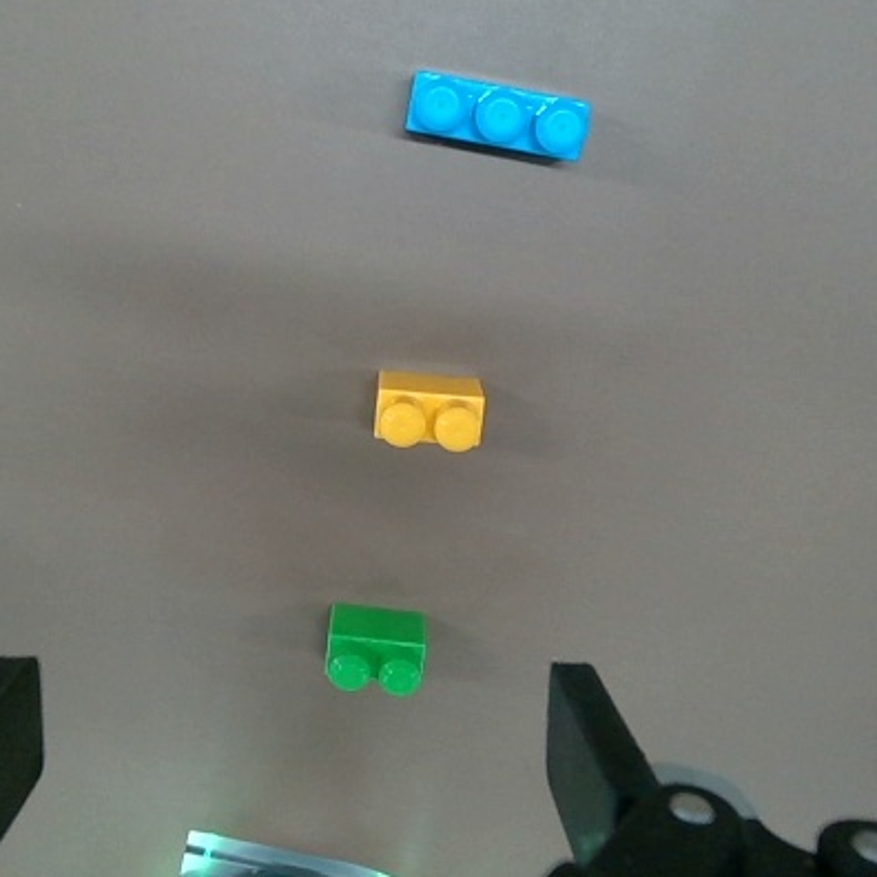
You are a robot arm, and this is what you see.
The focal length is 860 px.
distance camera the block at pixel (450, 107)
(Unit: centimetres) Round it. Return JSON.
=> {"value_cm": 45}
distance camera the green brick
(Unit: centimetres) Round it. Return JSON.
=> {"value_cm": 55}
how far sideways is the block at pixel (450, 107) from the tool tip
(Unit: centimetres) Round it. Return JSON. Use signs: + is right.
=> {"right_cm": 6}
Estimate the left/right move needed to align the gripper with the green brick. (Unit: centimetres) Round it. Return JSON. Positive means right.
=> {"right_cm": 2}
